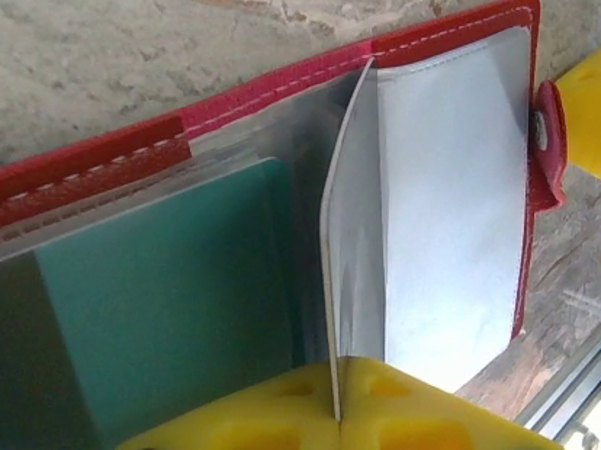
depth at the spot at pixel x=160, y=61: 7.8 centimeters
depth at the spot at pixel x=320, y=376: 8.5 centimeters
depth at the spot at pixel x=534, y=142: 15.1 centimeters
depth at the spot at pixel x=368, y=190: 11.1 centimeters
